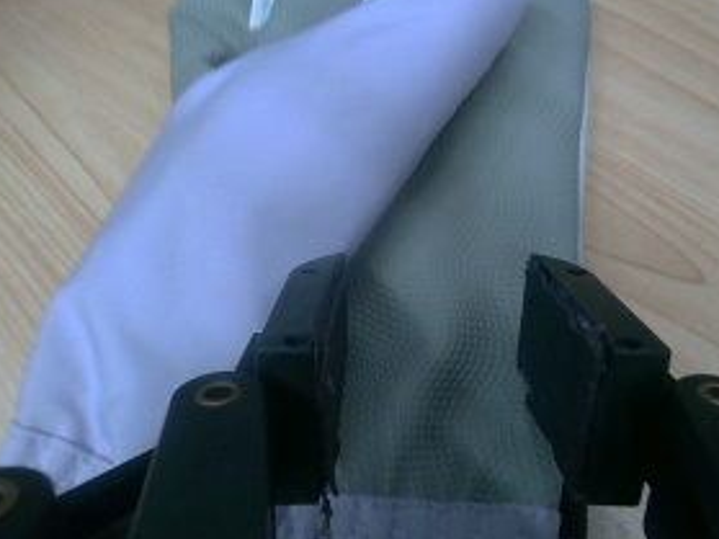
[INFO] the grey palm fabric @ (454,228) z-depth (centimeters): 11
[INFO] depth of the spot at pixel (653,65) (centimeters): 16
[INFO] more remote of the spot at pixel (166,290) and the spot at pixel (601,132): spot at pixel (601,132)
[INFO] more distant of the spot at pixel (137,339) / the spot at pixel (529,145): spot at pixel (529,145)
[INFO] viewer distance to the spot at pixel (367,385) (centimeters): 9
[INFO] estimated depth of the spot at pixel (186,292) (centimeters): 9
